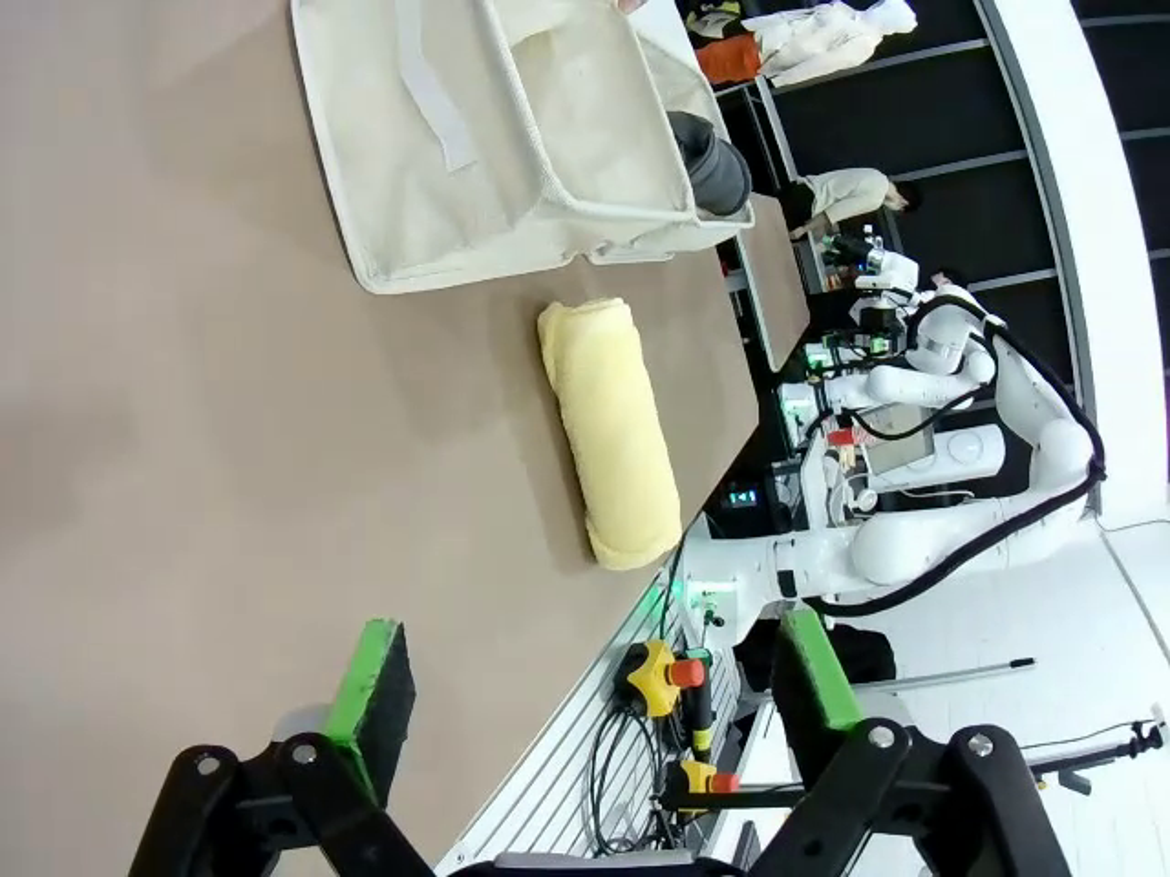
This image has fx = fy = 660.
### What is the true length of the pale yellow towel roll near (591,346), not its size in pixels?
around 206 mm

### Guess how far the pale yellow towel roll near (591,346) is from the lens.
Maybe 493 mm.

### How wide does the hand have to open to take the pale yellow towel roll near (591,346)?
It's about 69 mm across.

